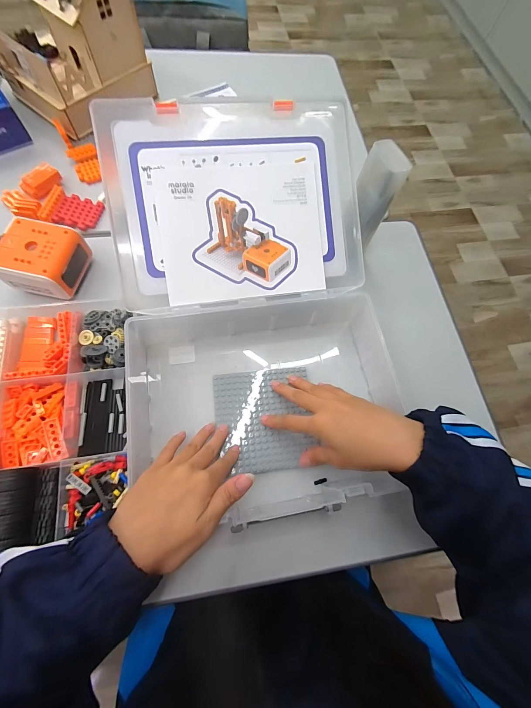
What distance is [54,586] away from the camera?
211 millimetres

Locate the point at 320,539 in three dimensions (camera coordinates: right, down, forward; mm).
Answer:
(65, 219, 354)

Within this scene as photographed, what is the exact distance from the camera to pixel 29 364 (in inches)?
14.93

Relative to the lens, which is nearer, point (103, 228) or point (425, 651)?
point (425, 651)

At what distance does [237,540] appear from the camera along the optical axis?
1.102 feet

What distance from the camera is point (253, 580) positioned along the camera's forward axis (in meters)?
0.327

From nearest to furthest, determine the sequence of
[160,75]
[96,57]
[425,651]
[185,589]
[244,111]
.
[425,651] < [185,589] < [244,111] < [96,57] < [160,75]

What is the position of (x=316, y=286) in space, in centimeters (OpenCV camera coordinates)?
(6.6, -8.7, 38.7)

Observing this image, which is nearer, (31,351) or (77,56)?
(31,351)

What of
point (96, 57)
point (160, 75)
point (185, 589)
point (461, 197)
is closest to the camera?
point (185, 589)

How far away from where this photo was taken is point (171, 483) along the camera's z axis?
0.272m

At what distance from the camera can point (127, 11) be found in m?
0.471

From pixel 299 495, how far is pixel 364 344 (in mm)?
215

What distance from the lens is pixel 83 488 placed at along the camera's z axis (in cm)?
31.6

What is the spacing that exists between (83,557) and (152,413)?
18.3cm

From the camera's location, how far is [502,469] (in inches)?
11.00

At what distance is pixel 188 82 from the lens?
0.589 m

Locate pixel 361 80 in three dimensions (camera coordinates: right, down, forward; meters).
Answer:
(0.511, -1.461, 1.598)

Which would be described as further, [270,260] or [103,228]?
[103,228]

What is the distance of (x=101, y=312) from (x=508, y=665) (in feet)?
1.734

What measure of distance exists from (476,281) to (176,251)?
1.321 m

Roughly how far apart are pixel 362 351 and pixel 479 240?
1317 mm

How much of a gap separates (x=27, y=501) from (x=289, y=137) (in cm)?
50.5
